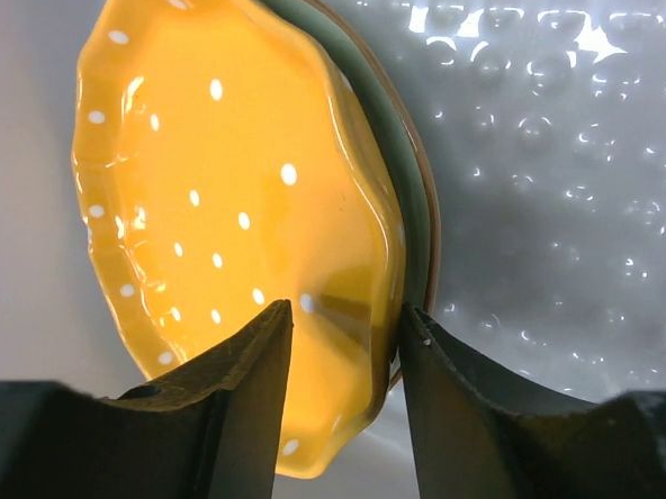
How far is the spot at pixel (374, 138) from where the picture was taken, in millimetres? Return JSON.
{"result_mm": 126}
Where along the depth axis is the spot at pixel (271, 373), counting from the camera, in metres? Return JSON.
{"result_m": 0.108}
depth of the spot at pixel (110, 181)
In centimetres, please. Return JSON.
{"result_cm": 22.2}
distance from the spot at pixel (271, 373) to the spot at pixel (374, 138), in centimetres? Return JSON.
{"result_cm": 7.0}
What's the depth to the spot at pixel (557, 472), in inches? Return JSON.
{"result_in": 1.7}
